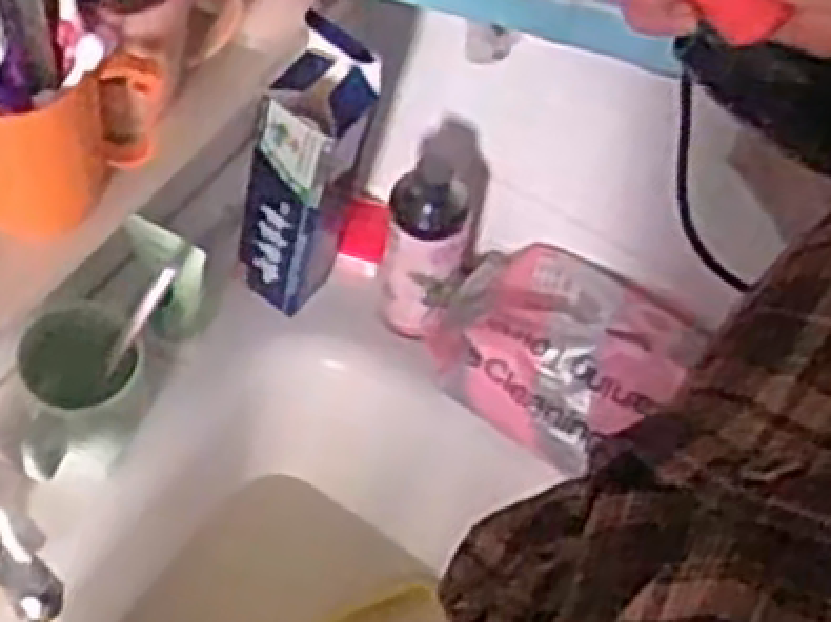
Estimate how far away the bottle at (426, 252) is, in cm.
91.7
